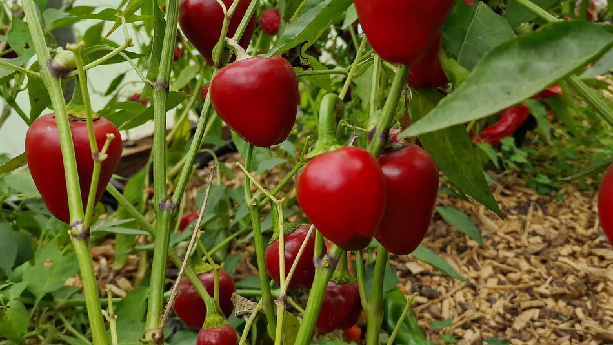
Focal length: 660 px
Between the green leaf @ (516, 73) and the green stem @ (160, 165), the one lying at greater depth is the green stem.
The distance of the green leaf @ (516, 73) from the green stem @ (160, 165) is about 15.9 cm.
